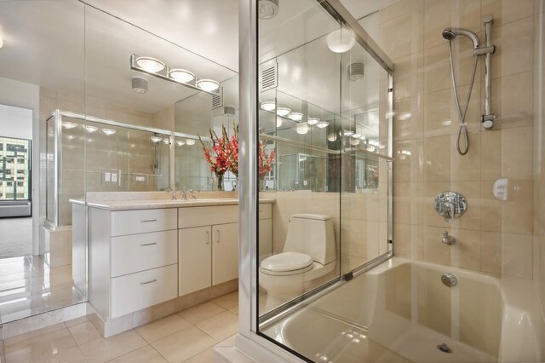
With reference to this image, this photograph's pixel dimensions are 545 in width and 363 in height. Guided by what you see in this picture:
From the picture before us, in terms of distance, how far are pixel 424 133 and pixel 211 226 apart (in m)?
1.75

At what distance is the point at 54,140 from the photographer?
2.23 meters

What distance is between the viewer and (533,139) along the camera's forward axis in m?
0.95

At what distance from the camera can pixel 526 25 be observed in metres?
1.01

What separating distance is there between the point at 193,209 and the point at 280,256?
0.98 m

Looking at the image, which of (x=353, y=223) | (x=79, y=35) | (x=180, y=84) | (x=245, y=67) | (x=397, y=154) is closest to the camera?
(x=245, y=67)

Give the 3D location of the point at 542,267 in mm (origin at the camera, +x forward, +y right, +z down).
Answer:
(913, 962, 305)

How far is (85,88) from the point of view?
7.40 ft

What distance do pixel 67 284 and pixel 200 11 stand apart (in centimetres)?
257

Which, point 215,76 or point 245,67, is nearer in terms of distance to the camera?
point 245,67

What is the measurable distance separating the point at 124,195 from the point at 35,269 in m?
0.93

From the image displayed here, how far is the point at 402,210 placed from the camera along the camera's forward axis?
1.49 meters

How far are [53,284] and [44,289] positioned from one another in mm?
97

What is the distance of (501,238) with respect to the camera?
1061 mm

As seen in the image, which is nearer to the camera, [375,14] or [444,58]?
[444,58]

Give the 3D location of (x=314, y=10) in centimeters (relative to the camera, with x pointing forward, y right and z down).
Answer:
(155, 26, -103)

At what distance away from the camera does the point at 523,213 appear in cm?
101

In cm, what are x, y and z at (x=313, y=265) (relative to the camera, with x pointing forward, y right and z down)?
(164, 26, 54)

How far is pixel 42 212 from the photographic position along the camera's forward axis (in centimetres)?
229

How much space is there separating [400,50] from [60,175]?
282 centimetres

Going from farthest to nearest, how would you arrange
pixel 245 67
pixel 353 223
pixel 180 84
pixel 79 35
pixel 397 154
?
pixel 180 84, pixel 79 35, pixel 353 223, pixel 397 154, pixel 245 67

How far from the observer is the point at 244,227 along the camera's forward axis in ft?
3.83

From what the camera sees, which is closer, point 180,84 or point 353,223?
point 353,223
